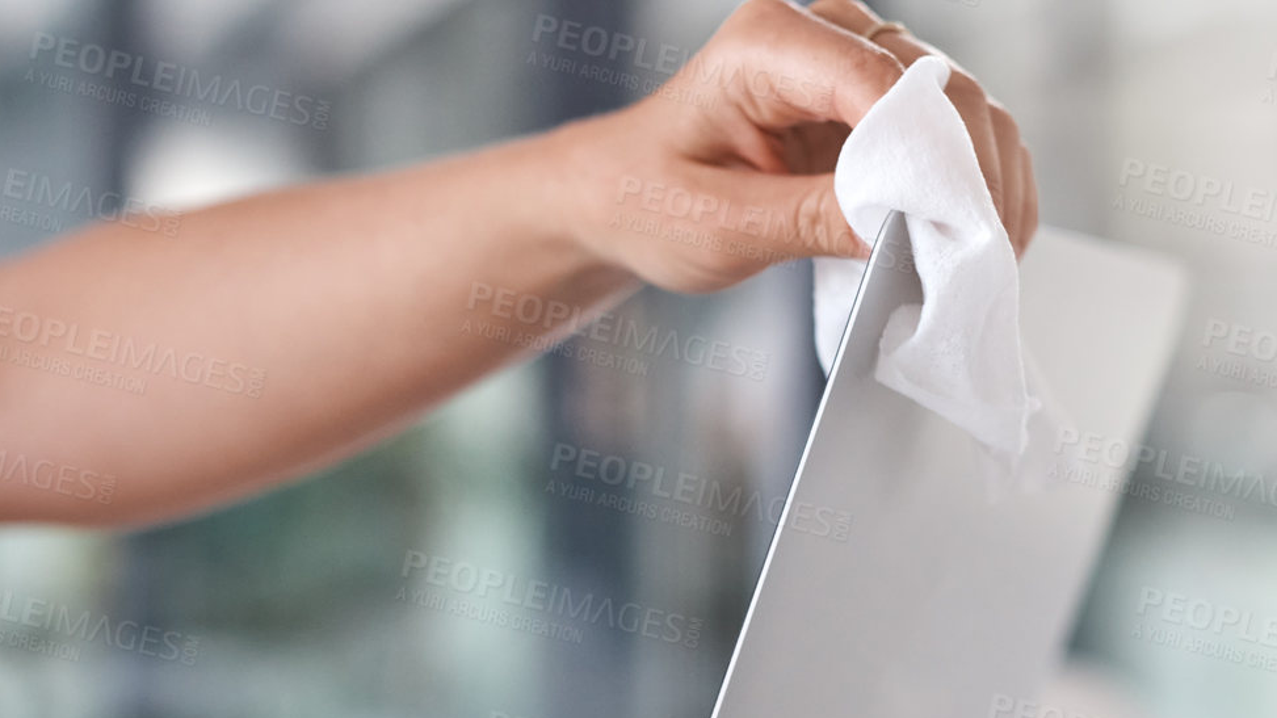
Find the depth of the white tissue at pixel column 949, row 265. Use inches. Round it.
23 in.
